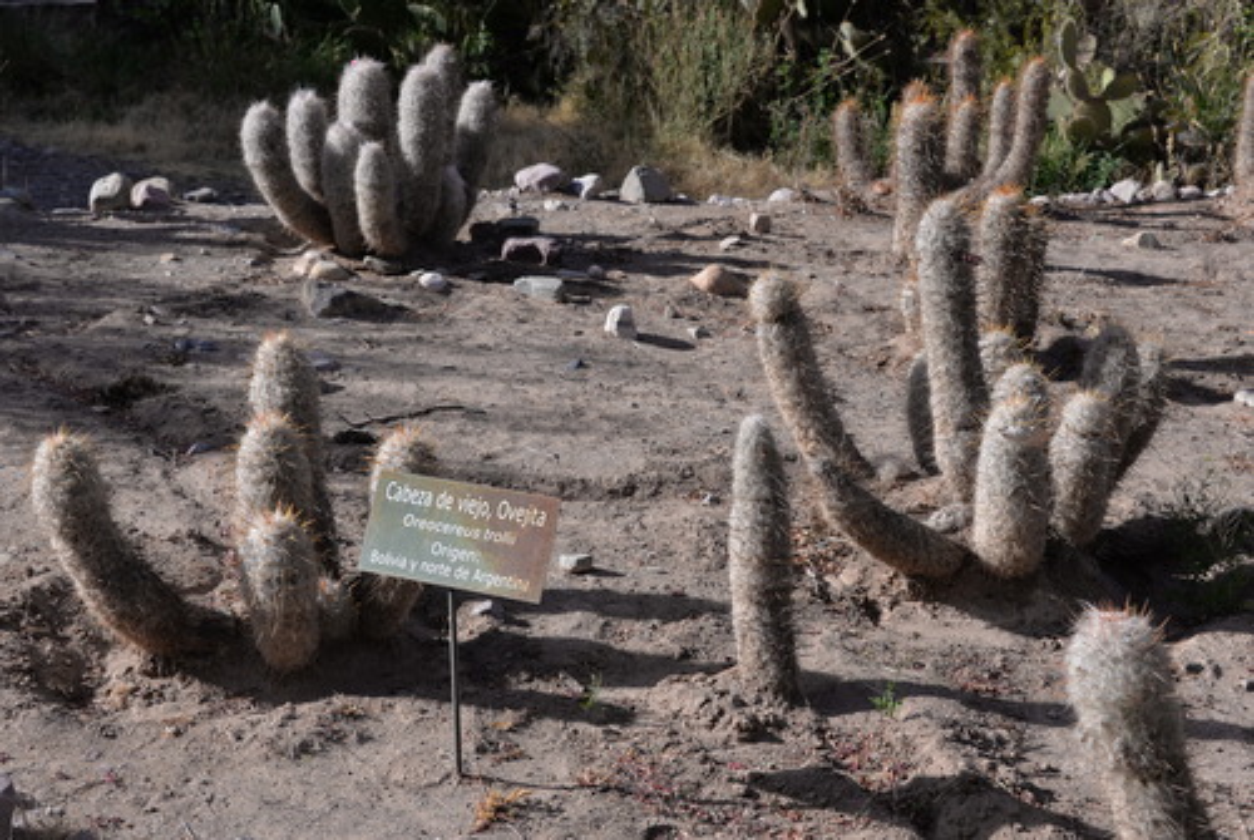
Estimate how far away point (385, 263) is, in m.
7.848
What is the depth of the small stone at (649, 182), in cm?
988.3
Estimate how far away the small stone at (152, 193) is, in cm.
921.9
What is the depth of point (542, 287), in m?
7.686
